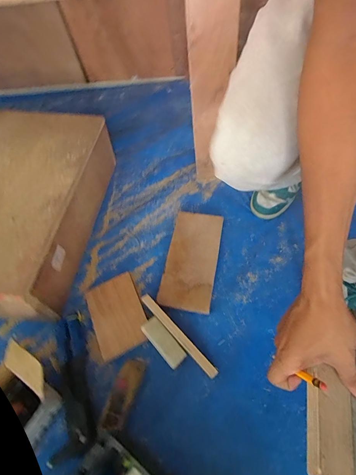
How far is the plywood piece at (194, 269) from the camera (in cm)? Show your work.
Edge pixels: (198, 213), (182, 310)
True size: about 25.2 cm
Apparent size = sqrt((198 - 182)^2 + (310 - 213)^2) = 98 px
Focal length: about 270 px
Distance from the camera = focal length * true size / apparent size = 270 * 25.2 / 98 = 69.4 cm
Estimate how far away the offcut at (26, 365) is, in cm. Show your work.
Edge pixels: (10, 339), (42, 399)
True size: about 11.9 cm
Apparent size = sqrt((42 - 10)^2 + (399 - 339)^2) = 68 px
Distance from the camera = focal length * true size / apparent size = 270 * 11.9 / 68 = 47.2 cm
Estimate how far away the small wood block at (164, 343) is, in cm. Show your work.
Edge pixels: (146, 321), (181, 363)
True size: about 11.4 cm
Apparent size = sqrt((181 - 146)^2 + (363 - 321)^2) = 55 px
Distance from the camera = focal length * true size / apparent size = 270 * 11.4 / 55 = 56.0 cm
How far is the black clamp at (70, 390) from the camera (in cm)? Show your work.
Edge pixels: (75, 313), (64, 463)
True size: about 29.6 cm
Apparent size = sqrt((75 - 64)^2 + (463 - 313)^2) = 150 px
Distance from the camera = focal length * true size / apparent size = 270 * 29.6 / 150 = 53.3 cm
